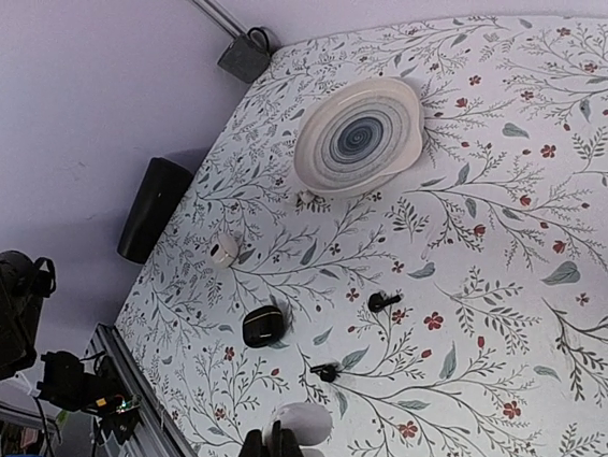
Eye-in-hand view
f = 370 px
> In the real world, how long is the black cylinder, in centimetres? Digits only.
21.3
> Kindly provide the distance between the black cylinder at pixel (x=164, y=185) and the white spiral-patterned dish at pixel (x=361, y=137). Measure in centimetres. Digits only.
40.6
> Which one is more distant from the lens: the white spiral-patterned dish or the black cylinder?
black cylinder
